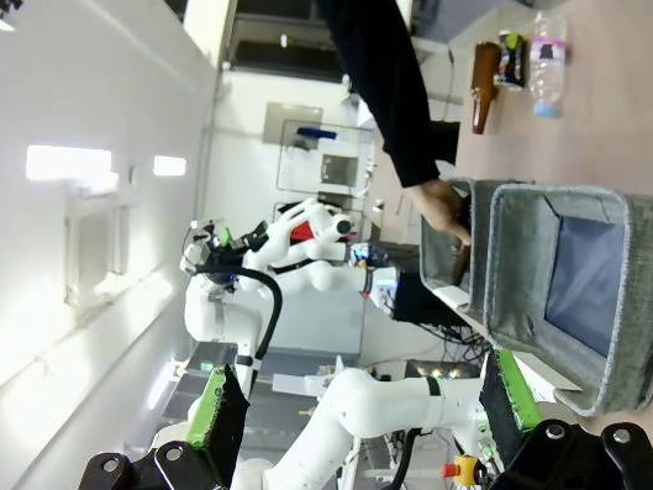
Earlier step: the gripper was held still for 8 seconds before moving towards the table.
Question: Would the dark can located at [511, 58] be farther from the viewpoint than the spot at [24, 367]?
Answer: no

Question: Could you work out the distance between the dark can located at [511, 58] and the spot at [24, 367] in centimetres? Reply in plain English.
Answer: The vector from the dark can located at [511, 58] to the spot at [24, 367] has a length of 256 centimetres.

Question: What's the depth to the spot at [262, 52] in centimetres? Reply in plain English.
Answer: The distance between the lens and the spot at [262, 52] is 508 centimetres.

Question: From the camera's point of view, is the spot at [420, 320] or the spot at [99, 230] farther away? Reply in plain English.
Answer: In this photo, of the spot at [99, 230] and the spot at [420, 320], the more distant one is the spot at [99, 230].

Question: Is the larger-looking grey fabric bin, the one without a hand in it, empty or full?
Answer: It is empty.

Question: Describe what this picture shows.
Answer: In a room with white robot arms, a person reaches into one of two grey fabric bins on a table, near a brown bottle, a dark can and a clear plastic bottle, with gripper fingers marked in green at the edge of the view.

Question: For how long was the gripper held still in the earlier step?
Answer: 8 seconds

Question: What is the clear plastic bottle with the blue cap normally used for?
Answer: Holding drinks

